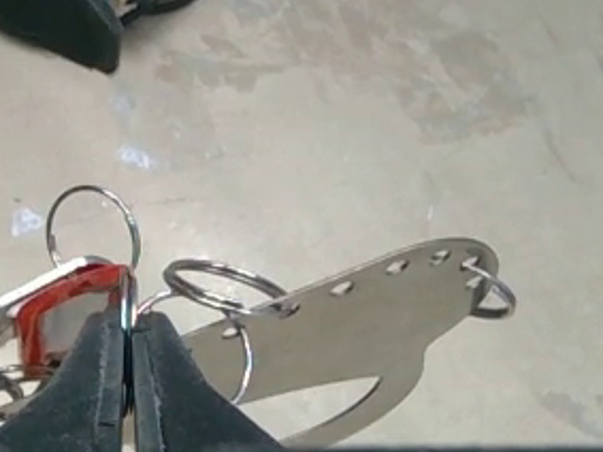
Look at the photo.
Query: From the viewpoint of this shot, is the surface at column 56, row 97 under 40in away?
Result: Yep.
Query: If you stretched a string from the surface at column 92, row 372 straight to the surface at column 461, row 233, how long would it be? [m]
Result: About 0.419m.
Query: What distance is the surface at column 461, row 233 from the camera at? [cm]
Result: About 51.2cm.
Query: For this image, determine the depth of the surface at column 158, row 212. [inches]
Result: About 18.9in.
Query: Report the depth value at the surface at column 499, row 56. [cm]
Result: About 58.5cm.
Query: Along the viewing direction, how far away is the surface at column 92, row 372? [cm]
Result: About 10.7cm.
